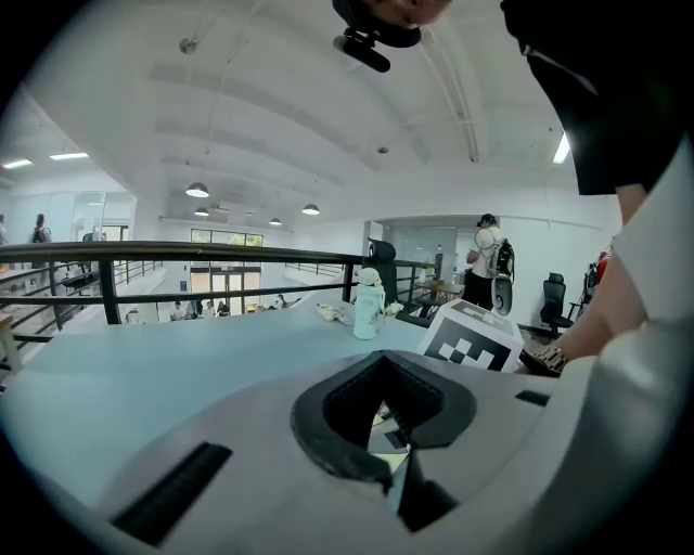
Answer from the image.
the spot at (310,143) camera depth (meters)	3.21
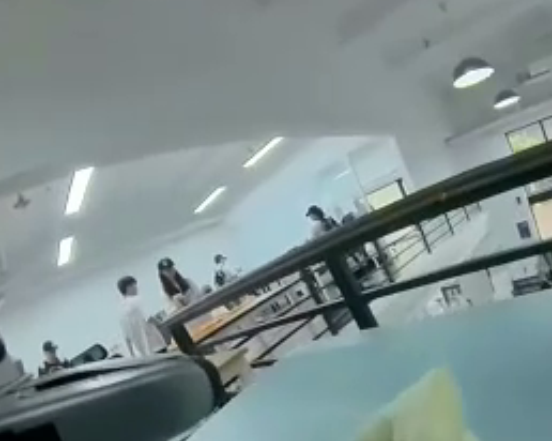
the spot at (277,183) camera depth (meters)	5.95
